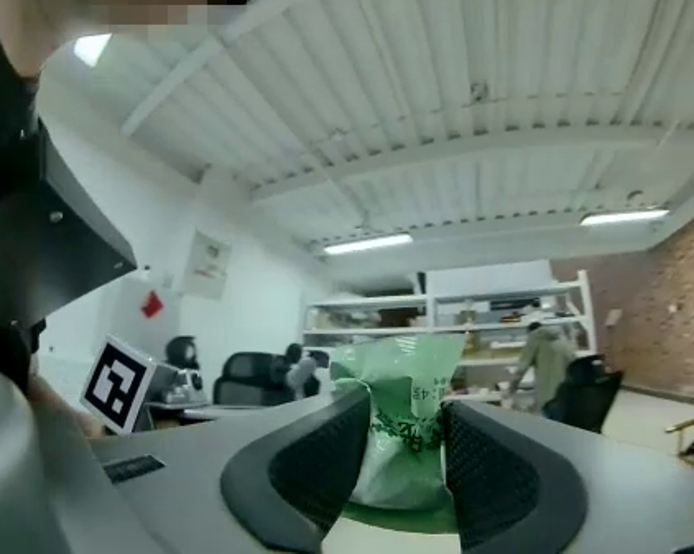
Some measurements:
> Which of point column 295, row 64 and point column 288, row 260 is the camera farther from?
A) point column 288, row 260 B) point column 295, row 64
A) point column 288, row 260
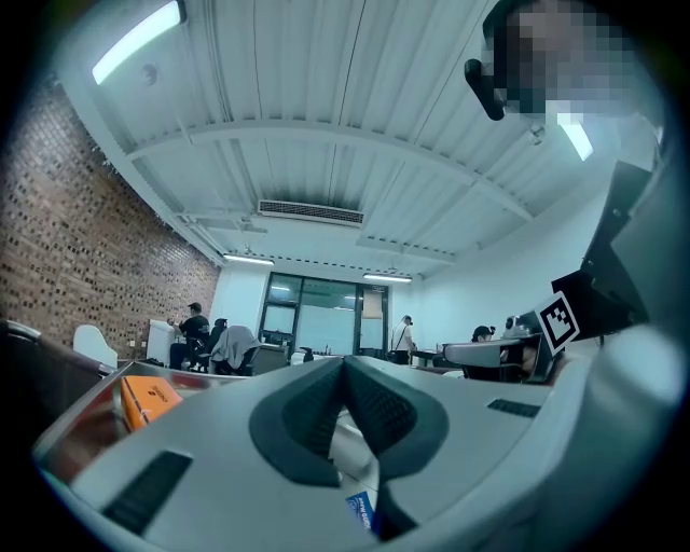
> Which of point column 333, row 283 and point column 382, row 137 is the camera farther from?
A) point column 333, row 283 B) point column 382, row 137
A) point column 333, row 283
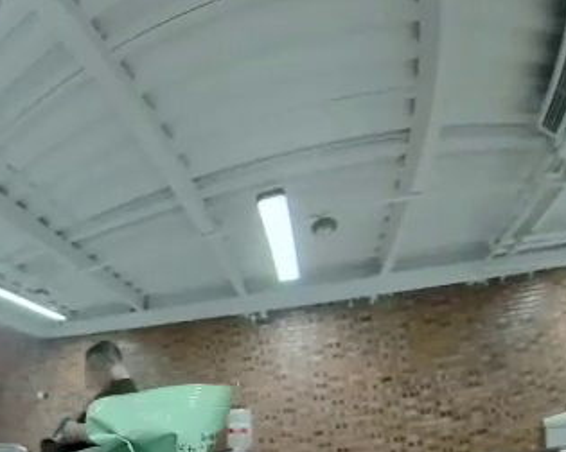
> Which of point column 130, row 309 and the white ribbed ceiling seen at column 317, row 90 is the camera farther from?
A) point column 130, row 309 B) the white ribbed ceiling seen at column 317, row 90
A) point column 130, row 309
